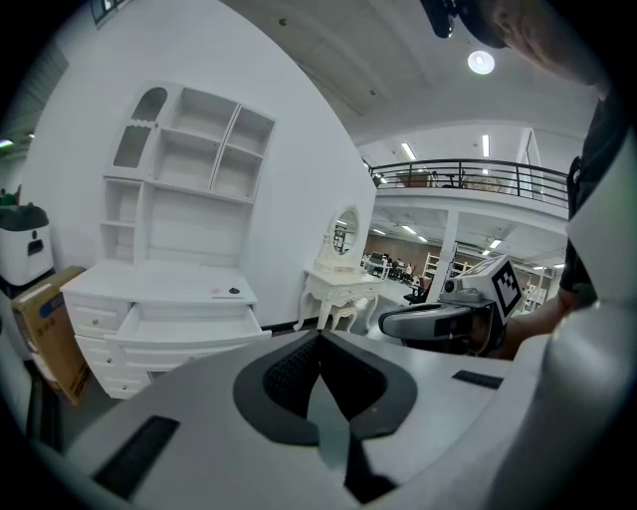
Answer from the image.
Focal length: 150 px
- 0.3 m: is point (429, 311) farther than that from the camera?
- No
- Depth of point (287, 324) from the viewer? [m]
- Roughly 1.65 m from the viewpoint.
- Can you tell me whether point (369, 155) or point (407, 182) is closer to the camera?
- Point (407, 182), it seems.
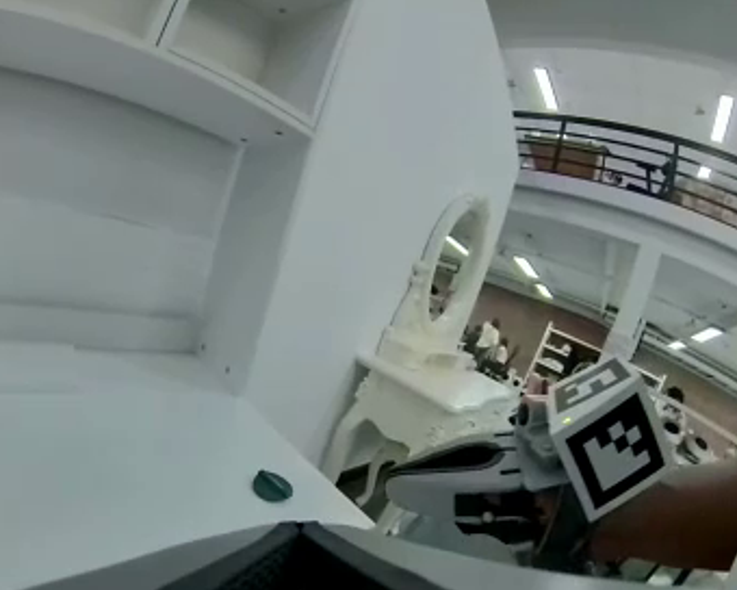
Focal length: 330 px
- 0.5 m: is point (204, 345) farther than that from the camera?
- Yes
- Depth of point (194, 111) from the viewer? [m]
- Roughly 0.53 m from the viewpoint.
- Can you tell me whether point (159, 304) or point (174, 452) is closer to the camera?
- Point (174, 452), it seems.
